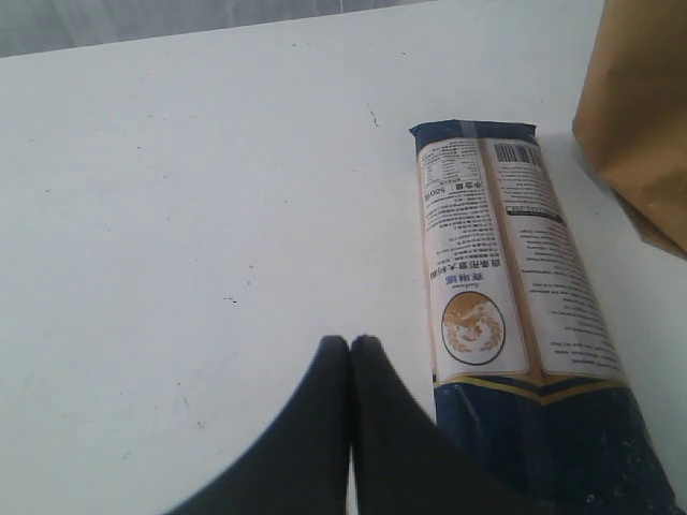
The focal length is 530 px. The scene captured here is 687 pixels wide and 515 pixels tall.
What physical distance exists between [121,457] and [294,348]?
0.320 feet

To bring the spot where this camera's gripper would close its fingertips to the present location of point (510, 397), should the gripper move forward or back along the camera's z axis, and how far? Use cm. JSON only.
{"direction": "forward", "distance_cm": 11.7}

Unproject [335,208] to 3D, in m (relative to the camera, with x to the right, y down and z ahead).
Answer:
(-0.005, -0.018, 0.380)

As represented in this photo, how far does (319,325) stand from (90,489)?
0.440ft

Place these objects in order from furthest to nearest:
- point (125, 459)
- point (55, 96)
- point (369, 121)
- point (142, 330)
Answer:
1. point (55, 96)
2. point (369, 121)
3. point (142, 330)
4. point (125, 459)

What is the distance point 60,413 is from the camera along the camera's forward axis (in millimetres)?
274

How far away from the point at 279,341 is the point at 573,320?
0.507 ft

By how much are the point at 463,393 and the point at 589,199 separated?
196 millimetres

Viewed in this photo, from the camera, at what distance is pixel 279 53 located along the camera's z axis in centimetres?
59.3

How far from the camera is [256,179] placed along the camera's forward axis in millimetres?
415

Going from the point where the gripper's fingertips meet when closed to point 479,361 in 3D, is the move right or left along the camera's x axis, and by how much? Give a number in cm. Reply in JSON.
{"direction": "right", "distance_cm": 6.3}

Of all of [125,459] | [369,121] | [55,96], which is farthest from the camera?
[55,96]

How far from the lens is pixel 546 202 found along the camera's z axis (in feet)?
1.094

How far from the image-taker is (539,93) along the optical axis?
48.1 centimetres

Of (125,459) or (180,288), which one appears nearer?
(125,459)

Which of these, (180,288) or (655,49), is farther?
(180,288)

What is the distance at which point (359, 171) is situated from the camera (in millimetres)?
412

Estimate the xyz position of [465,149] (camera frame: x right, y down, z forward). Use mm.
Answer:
(86, -59, 370)

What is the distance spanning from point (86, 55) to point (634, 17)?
595mm

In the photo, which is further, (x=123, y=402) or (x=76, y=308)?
(x=76, y=308)

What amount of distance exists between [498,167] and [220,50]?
395mm

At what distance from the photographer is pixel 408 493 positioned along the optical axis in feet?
0.203

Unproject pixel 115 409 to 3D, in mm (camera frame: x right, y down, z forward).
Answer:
(-116, 90, 274)

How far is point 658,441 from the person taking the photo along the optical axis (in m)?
0.241

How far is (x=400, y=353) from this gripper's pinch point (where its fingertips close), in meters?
0.171

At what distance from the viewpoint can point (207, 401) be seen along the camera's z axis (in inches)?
10.72

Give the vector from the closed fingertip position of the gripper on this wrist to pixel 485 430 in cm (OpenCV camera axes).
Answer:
(6.0, 5.3, 11.0)
